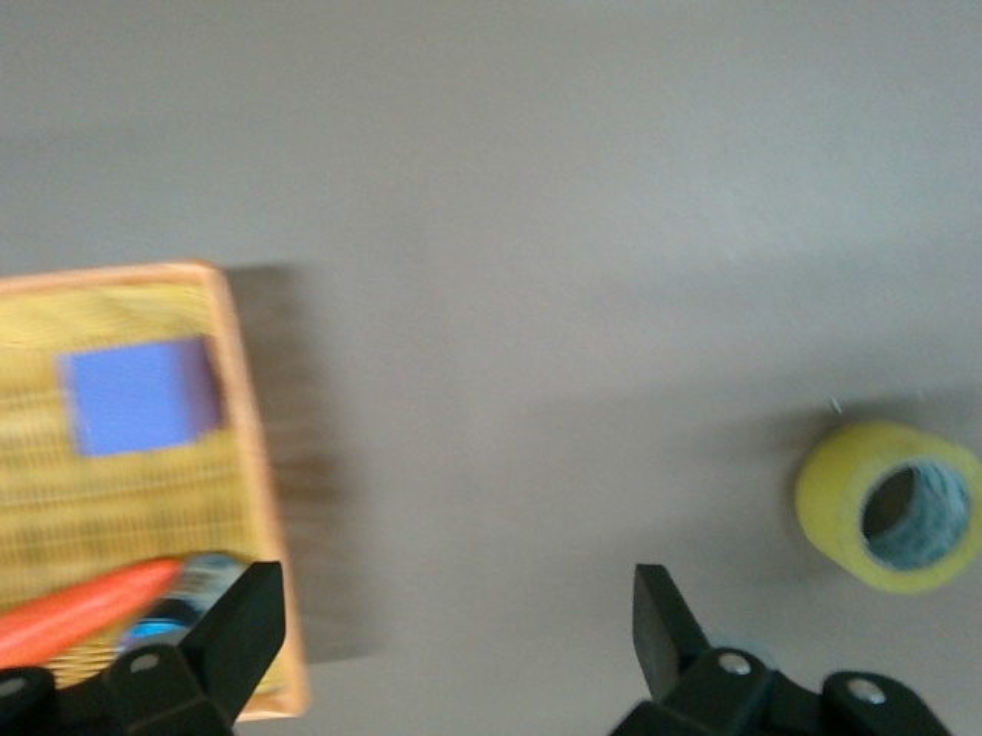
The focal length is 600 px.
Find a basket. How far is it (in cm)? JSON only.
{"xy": [80, 517], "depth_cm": 40.9}
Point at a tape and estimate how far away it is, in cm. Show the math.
Location: (895, 514)
Opposite edges: (888, 423), (888, 589)
Size in the image = 589 - 423 = 166 px
Physical size ≈ 10.9 cm
Depth = focal length × physical size / size in the image = 600 × 10.9 / 166 = 39.4 cm
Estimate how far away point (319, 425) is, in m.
0.410
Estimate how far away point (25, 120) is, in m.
0.377
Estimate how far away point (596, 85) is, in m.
0.392
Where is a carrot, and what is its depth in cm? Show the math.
Location: (49, 624)
Opposite edges: (78, 584), (96, 631)
Size in the image = √((96 - 78)² + (631 - 584)²) = 50 px
Physical size ≈ 3.4 cm
Depth = focal length × physical size / size in the image = 600 × 3.4 / 50 = 40.8 cm
